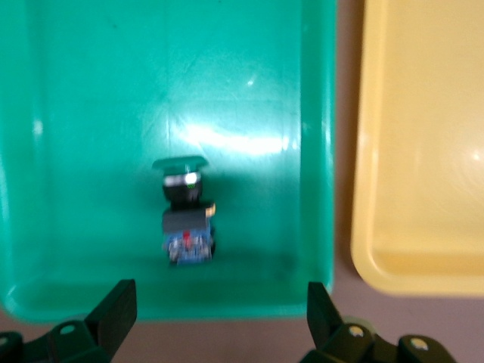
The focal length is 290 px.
- From the tips of the fingers, how far forward along the approach axis is the yellow tray @ 417,243? In centimetres, please.
- about 8.2 cm
- gap between jaw tips and the green tray @ 115,86? In centimetres, please.
- about 17.5 cm
- Check whether the yellow tray @ 417,243 lies right of the TCP. (yes/no)
- yes
